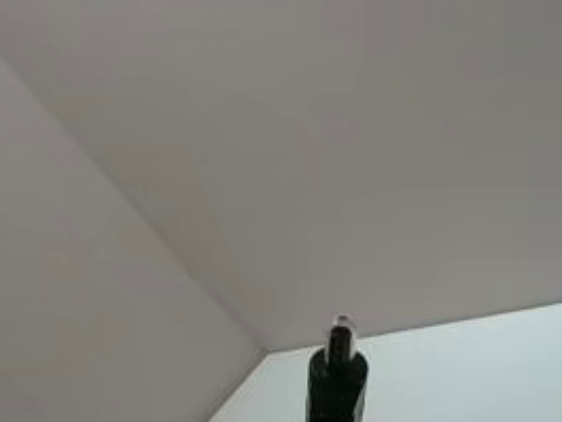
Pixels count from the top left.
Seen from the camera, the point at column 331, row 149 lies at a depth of 66.8 cm.
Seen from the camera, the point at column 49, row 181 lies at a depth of 88.8 cm.
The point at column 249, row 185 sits 77.9 cm from the camera.
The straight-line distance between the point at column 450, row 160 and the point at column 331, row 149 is 11.0 cm.
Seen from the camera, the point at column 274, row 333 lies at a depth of 95.2 cm.
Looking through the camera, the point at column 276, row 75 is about 65.0 cm away.
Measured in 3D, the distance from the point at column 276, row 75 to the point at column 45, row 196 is 34.7 cm.
